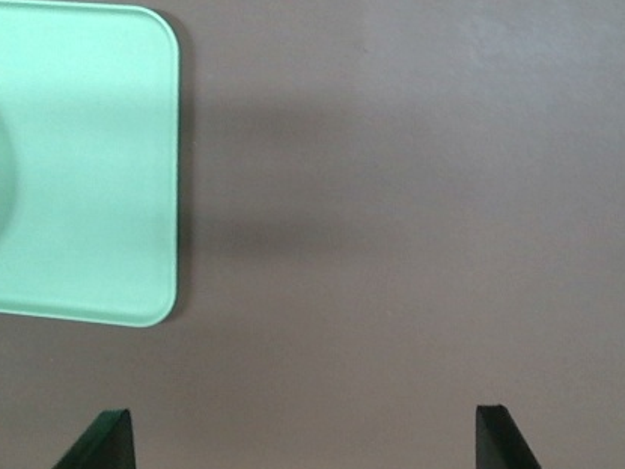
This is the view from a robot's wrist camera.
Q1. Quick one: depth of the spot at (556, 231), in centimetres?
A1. 45.4 centimetres.

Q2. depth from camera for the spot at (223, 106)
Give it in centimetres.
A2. Around 46.6 centimetres.

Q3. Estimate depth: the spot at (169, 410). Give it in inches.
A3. Looks like 21.6 inches.

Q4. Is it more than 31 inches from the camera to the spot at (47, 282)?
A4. no

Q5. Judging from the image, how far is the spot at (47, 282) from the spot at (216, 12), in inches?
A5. 10.9 inches or so.

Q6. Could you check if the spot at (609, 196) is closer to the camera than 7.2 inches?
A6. no

